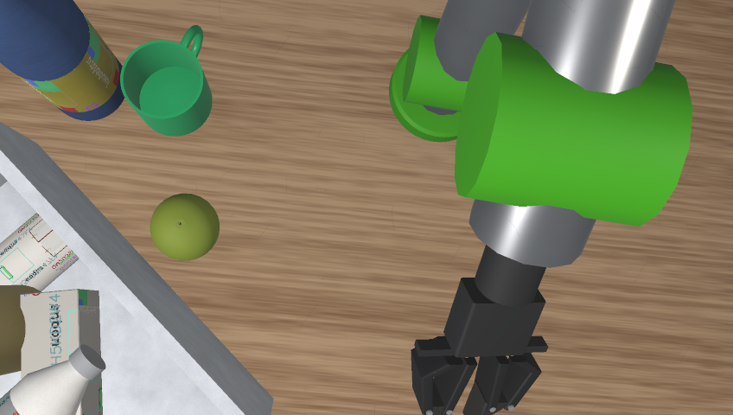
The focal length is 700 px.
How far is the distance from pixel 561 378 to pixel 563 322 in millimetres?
65

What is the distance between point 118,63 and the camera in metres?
0.798

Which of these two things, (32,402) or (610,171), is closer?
(610,171)

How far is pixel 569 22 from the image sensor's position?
349 mm

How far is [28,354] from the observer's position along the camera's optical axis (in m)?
0.652

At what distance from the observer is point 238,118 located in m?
0.837

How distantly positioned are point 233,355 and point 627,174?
55.8 cm

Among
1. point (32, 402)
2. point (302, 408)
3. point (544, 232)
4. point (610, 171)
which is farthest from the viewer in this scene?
point (302, 408)

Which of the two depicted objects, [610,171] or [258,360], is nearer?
[610,171]

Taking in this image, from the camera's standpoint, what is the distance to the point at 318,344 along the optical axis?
81.5cm

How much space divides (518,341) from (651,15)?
22.7 cm

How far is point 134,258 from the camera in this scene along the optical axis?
29.46 inches

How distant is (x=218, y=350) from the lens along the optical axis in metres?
0.735

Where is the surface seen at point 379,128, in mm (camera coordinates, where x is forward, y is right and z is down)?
(854, 16, -96)

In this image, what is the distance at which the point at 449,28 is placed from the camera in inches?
26.29

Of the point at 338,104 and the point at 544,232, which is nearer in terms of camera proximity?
the point at 544,232

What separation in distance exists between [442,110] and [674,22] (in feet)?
1.157

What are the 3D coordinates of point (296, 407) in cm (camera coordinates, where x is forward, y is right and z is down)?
(80.4, -8.0, 22.9)

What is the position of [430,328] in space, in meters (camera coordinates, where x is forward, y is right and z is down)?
(0.830, 0.076, 0.144)

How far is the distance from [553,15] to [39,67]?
47.8 cm

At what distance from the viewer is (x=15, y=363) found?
2.155 ft

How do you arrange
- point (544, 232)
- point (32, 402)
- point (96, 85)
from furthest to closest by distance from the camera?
point (96, 85), point (32, 402), point (544, 232)

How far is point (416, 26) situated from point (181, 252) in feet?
1.158
